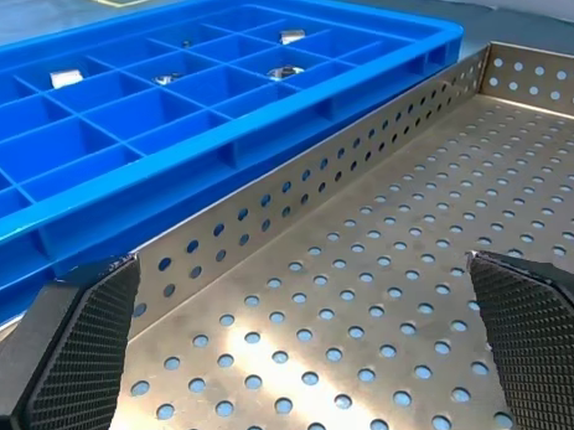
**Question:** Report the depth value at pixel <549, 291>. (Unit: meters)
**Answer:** The camera is 0.081 m from pixel <549, 291>.

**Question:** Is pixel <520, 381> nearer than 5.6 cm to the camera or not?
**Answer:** No.

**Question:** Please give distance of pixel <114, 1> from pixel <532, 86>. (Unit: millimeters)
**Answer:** The distance is about 660 mm.

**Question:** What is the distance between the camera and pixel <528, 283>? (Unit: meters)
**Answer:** I'd say 0.086 m.

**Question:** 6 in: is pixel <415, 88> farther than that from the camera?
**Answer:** Yes.

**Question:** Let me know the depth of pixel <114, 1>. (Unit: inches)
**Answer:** About 31.1 in from the camera.

